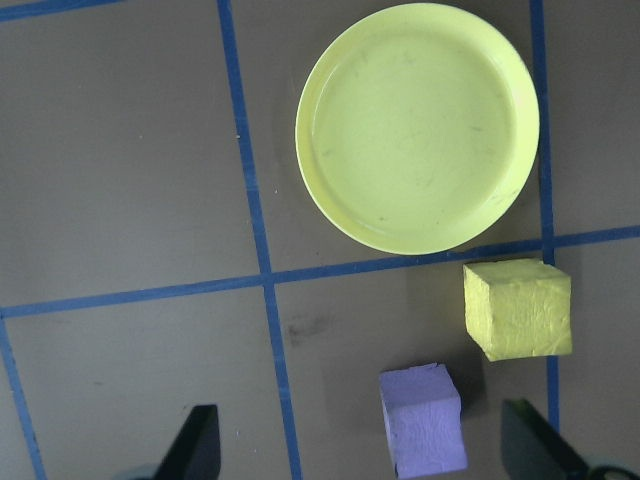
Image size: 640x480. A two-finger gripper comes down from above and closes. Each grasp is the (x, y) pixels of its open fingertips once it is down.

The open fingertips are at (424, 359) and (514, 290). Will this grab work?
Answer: No

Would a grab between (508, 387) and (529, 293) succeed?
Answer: No

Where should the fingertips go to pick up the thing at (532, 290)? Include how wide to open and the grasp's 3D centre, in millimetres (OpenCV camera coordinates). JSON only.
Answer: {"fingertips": [[465, 337], [558, 266]], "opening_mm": 90, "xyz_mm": [148, 50, 364]}

